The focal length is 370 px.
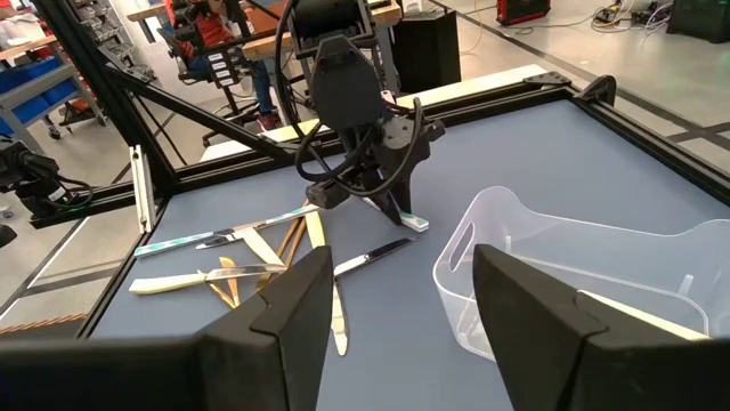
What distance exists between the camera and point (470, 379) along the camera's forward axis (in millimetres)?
294

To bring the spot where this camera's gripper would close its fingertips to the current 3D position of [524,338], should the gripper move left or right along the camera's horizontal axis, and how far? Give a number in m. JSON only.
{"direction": "right", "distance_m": 0.022}

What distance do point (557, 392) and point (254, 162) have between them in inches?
25.74

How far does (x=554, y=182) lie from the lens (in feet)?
1.519

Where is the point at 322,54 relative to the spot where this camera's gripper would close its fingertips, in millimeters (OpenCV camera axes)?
(-45, -139, 188)

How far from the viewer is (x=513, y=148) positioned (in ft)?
1.781

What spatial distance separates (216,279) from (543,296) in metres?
0.439

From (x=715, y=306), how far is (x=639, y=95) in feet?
8.112

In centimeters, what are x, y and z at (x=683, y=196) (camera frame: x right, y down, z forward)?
(34.4, -0.6, 39.4)

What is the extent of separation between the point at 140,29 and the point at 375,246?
4383mm

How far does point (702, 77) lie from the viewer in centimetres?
221.2

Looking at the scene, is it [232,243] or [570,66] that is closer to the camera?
[232,243]

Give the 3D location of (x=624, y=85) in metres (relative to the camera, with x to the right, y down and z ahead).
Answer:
(1.671, -0.759, 2.351)

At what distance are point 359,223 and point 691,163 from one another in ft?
1.267

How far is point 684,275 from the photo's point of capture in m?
0.295

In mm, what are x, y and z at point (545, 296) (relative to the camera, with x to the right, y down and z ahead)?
(35, 18, 71)

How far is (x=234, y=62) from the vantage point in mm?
1911

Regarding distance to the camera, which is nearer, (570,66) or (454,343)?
(454,343)

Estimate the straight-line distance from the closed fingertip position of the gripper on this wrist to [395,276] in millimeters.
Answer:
296

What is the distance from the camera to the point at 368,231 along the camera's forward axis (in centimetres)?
46.8

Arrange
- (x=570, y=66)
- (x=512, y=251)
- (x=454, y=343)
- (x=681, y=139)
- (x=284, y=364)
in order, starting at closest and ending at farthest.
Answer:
(x=284, y=364) → (x=454, y=343) → (x=512, y=251) → (x=681, y=139) → (x=570, y=66)

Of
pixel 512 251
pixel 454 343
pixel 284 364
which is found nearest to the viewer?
pixel 284 364

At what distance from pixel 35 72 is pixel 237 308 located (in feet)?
14.960

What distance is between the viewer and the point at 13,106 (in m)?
2.904

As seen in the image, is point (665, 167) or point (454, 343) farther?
point (665, 167)

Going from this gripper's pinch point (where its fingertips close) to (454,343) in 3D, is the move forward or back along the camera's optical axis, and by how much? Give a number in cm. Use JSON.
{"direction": "forward", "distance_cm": 21.2}

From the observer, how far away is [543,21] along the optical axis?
3695mm
